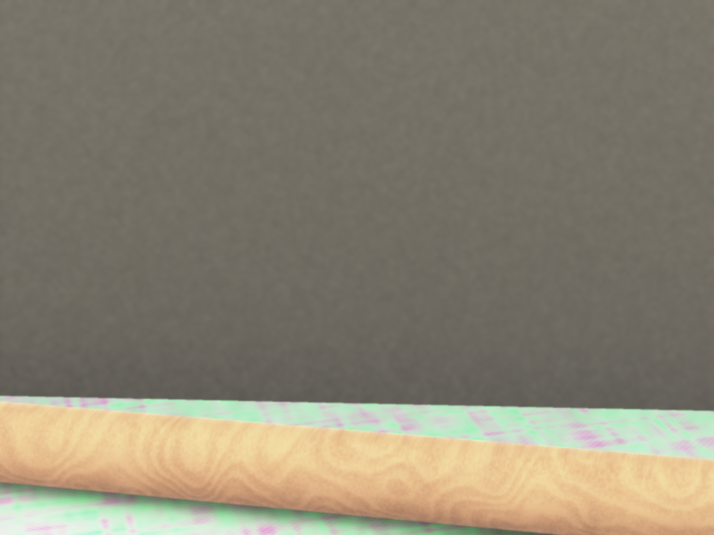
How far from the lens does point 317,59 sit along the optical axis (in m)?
0.598

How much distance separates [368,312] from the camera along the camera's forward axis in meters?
0.622

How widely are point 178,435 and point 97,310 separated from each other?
9.8 centimetres

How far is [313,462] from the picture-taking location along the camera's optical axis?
536mm

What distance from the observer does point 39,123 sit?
617 mm

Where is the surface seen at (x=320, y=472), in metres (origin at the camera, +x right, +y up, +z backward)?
(-0.011, -0.059, -0.535)

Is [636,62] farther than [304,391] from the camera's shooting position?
No

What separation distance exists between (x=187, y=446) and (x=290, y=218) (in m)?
0.101

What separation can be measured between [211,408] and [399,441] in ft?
0.377

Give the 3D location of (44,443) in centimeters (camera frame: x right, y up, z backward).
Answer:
(-9.3, -5.3, -55.8)

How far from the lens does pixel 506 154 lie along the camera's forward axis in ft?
1.966

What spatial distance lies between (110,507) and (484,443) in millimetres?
115

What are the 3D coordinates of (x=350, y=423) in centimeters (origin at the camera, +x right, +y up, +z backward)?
(-0.2, -5.1, -61.6)

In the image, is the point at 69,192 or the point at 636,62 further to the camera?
the point at 69,192

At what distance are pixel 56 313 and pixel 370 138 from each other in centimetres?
12.6

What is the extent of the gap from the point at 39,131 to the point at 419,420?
0.158 metres

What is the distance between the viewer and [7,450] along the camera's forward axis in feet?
1.843

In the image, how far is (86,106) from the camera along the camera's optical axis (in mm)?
613

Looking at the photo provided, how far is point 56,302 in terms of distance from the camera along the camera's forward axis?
25.04 inches

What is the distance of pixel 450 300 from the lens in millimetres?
617
